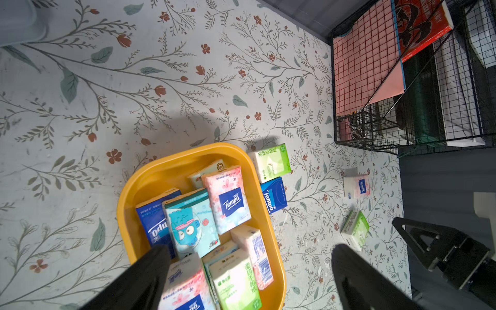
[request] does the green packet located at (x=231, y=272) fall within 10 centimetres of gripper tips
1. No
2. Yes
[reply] 1
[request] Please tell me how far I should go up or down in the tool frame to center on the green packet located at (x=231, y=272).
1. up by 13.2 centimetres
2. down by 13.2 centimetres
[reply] 2
